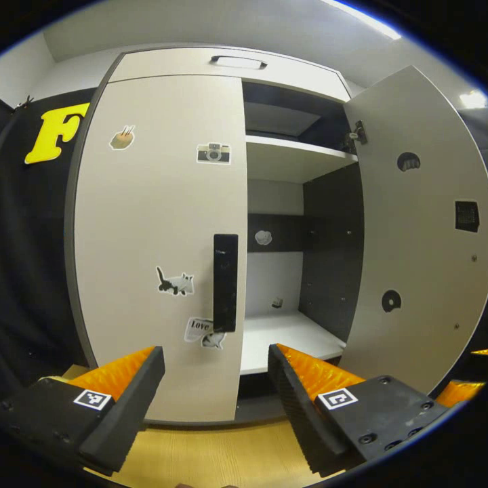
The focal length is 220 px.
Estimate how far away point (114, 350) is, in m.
0.28
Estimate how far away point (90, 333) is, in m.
0.28
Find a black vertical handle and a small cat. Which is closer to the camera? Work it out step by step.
Black vertical handle: pixel (225, 287), depth ~ 25.7 cm
Small cat: pixel (179, 283), depth ~ 28.5 cm
Compare the depths: 25.7 < 28.5
Closer to the camera: black vertical handle
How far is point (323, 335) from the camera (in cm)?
44.6
